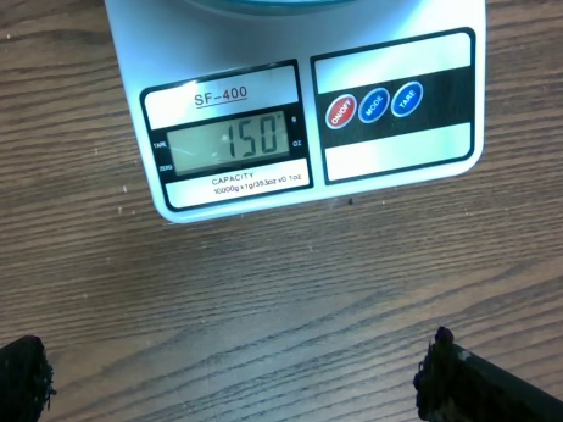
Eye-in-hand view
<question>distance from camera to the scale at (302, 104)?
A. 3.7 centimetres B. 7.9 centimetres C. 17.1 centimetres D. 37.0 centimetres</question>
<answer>C.</answer>
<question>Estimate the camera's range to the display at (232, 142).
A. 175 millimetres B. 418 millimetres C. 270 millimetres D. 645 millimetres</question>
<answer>A.</answer>
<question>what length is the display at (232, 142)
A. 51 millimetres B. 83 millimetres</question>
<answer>A.</answer>
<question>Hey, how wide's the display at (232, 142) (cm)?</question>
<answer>2.0 centimetres</answer>
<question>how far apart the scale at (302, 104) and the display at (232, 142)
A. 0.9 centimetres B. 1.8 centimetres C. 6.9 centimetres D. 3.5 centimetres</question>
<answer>D.</answer>
